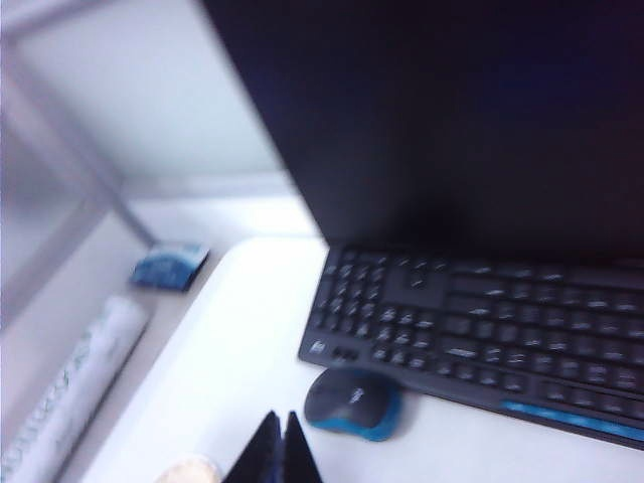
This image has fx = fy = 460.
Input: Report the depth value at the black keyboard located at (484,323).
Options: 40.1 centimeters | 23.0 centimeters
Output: 40.1 centimeters
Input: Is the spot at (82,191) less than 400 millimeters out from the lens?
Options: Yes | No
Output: No
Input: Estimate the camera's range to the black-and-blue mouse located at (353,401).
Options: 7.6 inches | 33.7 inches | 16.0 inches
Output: 16.0 inches
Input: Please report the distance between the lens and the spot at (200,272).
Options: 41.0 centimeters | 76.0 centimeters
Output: 76.0 centimeters
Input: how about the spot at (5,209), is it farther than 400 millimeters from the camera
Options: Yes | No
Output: Yes
